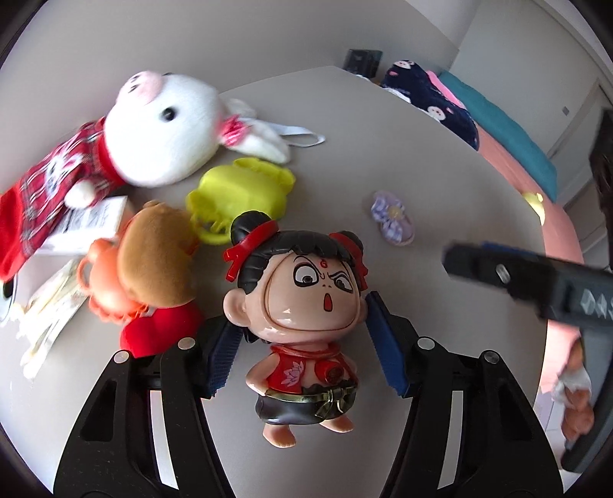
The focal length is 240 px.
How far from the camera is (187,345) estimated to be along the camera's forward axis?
7.1 cm

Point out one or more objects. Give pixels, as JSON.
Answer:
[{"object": "ring handle", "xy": [241, 192]}, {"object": "white printed box", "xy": [84, 226]}, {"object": "red plaid dress", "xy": [56, 185]}]

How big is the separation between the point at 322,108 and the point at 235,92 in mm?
111

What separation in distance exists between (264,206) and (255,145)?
0.058m

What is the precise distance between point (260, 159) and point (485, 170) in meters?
0.343

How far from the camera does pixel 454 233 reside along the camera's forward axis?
18.8 cm

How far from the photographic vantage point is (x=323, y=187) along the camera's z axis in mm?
181

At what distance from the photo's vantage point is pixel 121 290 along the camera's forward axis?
9.0 cm

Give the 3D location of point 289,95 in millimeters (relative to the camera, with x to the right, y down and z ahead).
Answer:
(-23, -189, 255)

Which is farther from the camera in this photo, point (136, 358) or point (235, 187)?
point (235, 187)

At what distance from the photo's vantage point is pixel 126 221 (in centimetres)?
11.2

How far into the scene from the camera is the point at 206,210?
12.3 cm

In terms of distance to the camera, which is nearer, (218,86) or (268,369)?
(268,369)

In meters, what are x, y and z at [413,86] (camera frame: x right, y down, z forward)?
(0.262, -0.391, 0.445)

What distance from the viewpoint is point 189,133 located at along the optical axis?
0.121 m

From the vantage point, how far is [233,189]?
0.123m

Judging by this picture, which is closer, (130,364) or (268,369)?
(130,364)

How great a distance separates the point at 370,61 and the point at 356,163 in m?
0.450
